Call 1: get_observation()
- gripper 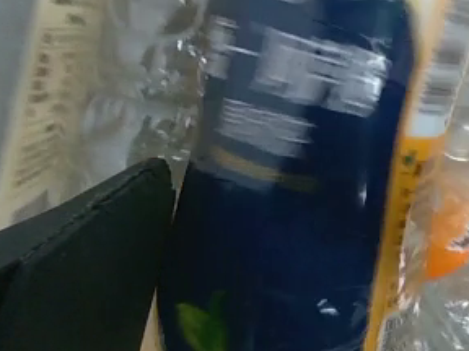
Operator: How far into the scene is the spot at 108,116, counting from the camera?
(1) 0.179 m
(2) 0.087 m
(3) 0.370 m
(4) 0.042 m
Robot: (1)
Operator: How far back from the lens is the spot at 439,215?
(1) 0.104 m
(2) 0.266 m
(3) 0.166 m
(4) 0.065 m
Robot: (3)
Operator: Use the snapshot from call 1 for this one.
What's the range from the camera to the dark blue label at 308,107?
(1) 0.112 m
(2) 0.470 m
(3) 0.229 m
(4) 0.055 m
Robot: (1)
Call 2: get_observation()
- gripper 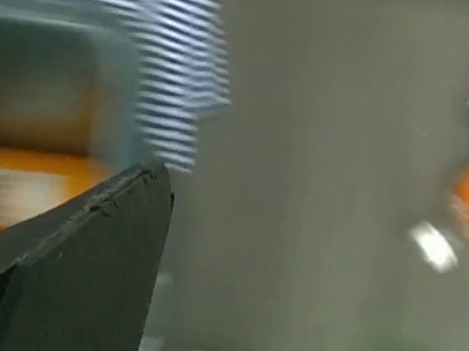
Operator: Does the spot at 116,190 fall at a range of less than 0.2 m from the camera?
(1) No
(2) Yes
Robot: (2)
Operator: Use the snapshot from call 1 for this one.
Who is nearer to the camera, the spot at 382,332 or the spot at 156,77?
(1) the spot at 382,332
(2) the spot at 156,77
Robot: (1)
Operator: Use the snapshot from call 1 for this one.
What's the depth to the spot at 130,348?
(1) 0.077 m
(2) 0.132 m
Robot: (2)
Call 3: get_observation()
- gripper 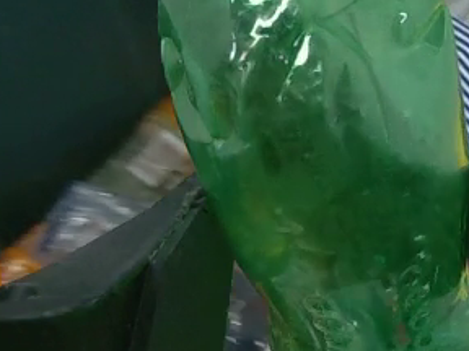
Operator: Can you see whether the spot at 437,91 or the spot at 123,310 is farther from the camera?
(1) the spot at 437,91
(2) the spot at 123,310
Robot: (1)
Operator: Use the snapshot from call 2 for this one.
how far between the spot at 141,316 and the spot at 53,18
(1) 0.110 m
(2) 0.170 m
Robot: (1)
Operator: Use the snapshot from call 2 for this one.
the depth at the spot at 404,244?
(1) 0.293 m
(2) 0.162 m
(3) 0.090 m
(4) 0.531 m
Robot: (4)
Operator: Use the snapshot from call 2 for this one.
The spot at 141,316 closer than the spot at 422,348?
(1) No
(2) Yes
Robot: (2)
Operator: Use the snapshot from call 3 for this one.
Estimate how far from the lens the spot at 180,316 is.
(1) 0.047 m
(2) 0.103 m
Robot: (2)
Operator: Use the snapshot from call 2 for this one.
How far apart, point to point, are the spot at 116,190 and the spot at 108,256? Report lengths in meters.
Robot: 0.013 m
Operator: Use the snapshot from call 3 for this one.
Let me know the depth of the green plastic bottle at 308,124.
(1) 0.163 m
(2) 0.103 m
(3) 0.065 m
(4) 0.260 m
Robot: (2)
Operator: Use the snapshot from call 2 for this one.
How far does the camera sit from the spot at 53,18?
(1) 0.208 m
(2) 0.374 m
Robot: (1)
